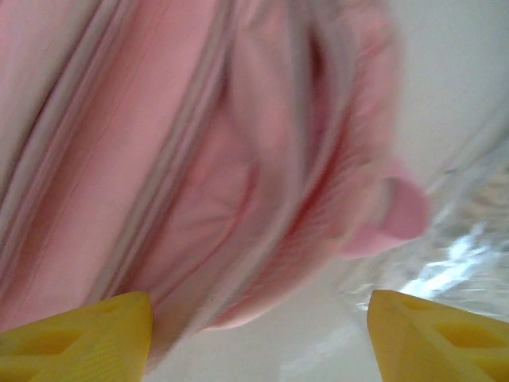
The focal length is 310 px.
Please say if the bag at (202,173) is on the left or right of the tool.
left
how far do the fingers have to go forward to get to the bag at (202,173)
0.030 meters
